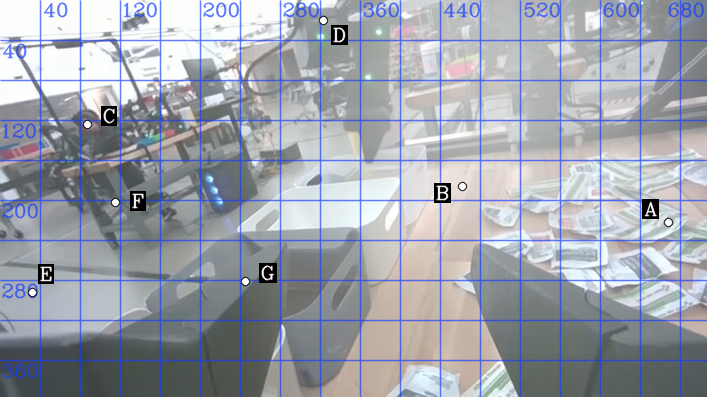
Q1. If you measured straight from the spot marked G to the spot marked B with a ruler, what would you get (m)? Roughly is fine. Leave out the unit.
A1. 0.6

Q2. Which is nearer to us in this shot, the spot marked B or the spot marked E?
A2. spot marked B

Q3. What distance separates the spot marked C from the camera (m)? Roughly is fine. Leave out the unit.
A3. 3.1

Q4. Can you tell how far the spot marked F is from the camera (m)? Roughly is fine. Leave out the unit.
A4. 3.3

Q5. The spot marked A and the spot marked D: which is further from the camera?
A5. spot marked D

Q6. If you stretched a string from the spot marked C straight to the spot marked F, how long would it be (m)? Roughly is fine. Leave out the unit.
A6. 0.7

